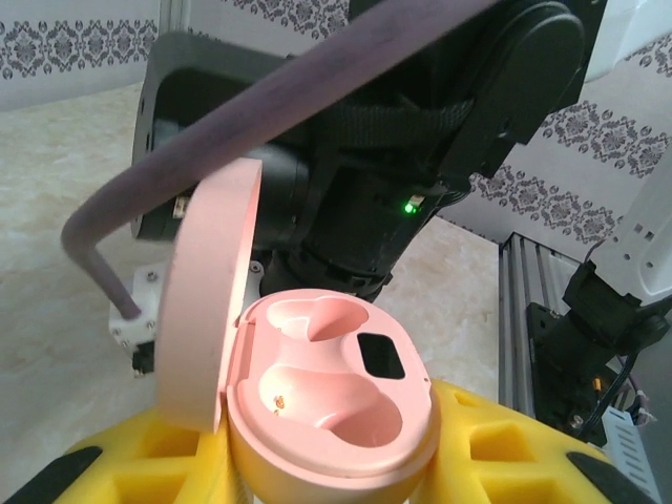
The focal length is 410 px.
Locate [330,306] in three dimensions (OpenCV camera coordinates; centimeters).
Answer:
(0.0, 1.2, 10.2)

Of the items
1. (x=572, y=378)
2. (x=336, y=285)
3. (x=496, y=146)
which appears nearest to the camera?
(x=496, y=146)

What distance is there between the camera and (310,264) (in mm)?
191

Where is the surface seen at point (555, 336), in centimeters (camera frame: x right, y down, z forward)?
(26.0, 9.3, 47.0)

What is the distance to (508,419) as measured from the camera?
0.07 metres

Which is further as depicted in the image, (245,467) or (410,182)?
(410,182)

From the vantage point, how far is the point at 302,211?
0.498ft

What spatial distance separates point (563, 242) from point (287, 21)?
61.6 centimetres

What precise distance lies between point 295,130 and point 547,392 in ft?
1.41

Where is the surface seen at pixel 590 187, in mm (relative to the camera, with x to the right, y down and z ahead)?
(427, -111, 668)

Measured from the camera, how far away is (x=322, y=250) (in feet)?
0.60

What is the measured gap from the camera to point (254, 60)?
14.0 cm

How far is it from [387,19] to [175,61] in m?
0.08

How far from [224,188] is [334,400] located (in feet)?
0.14

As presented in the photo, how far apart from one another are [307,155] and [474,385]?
14.04 inches

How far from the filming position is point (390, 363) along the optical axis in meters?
0.08

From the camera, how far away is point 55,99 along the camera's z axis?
625 mm

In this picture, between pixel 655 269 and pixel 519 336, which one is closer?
pixel 655 269

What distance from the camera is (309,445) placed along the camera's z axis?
0.06 metres

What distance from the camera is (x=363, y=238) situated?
0.18 m

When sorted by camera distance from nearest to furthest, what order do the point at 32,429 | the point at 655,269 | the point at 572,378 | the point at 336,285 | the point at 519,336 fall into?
the point at 336,285 < the point at 32,429 < the point at 655,269 < the point at 572,378 < the point at 519,336

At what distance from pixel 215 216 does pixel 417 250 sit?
550 mm

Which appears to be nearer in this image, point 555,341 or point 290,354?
point 290,354
